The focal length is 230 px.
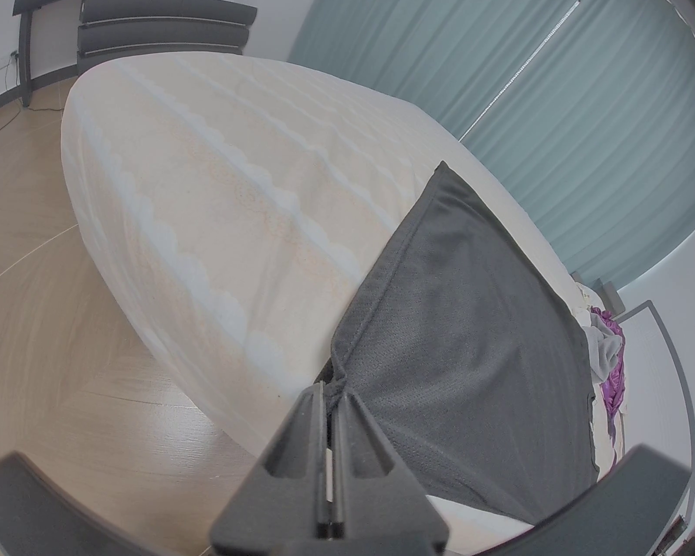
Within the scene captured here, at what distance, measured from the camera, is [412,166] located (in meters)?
0.315

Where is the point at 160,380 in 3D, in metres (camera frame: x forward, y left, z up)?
(0.336, 0.364, -0.204)

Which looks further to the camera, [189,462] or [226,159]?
[189,462]

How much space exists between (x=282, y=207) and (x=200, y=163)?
6.7cm

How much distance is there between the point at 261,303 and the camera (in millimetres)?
108

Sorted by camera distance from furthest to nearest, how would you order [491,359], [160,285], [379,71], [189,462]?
[379,71] > [189,462] > [491,359] > [160,285]

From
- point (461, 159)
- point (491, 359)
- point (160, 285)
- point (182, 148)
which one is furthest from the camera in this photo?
point (461, 159)

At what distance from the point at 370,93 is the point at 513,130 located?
1.173 m

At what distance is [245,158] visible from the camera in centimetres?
14.7

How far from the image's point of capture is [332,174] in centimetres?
19.0

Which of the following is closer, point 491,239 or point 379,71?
point 491,239

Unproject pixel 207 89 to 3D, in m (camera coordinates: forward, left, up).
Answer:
(0.174, 0.149, 0.207)

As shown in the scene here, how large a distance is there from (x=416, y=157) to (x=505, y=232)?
214 millimetres

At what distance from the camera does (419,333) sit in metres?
0.148

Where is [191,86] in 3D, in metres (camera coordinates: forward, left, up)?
(0.164, 0.166, 0.210)

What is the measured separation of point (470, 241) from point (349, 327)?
0.761 ft

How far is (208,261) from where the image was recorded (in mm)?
104

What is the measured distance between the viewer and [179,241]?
101 millimetres

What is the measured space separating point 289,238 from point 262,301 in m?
0.043

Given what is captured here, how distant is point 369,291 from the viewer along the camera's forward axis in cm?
14.0

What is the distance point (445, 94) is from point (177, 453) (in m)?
2.048

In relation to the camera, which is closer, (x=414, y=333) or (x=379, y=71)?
(x=414, y=333)

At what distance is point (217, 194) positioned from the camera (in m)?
0.121
